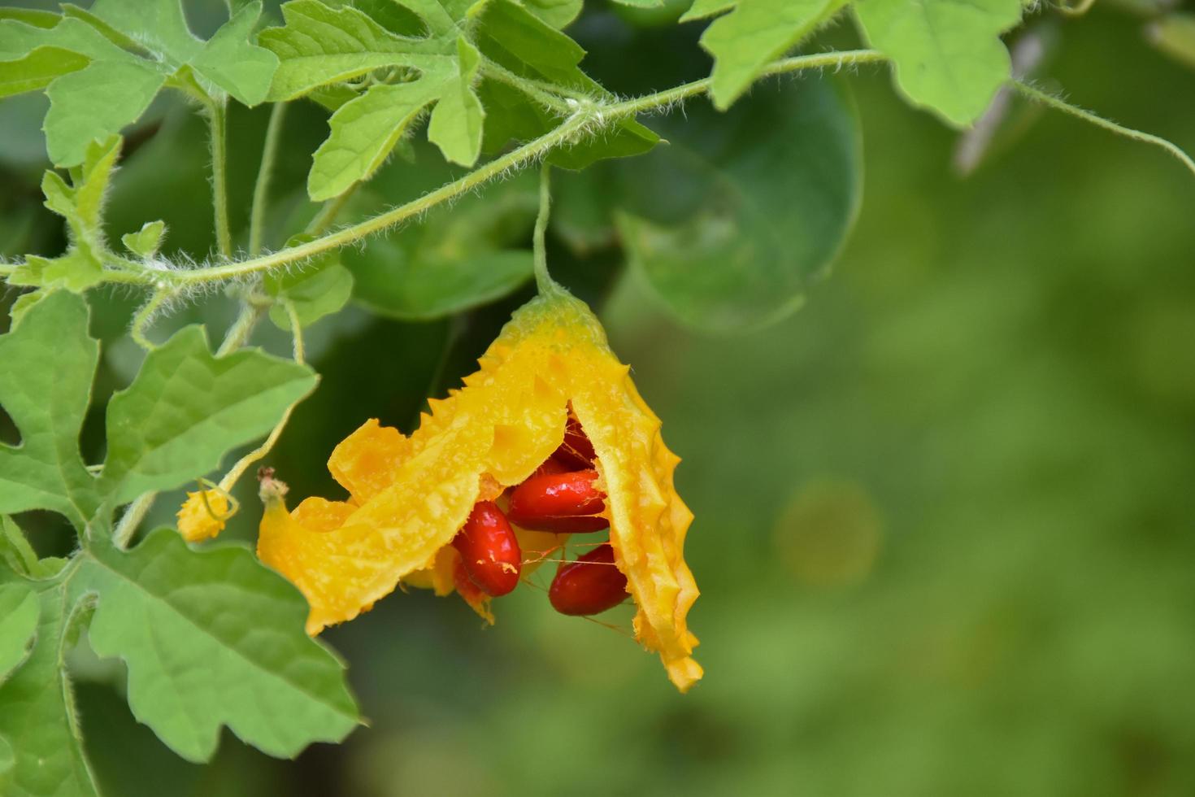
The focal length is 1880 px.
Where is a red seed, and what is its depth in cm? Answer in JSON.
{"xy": [558, 503], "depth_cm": 26.2}
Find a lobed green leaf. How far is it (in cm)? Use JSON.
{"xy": [213, 648], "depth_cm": 22.6}
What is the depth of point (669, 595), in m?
0.248
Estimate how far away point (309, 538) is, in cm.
25.5
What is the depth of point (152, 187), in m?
0.325
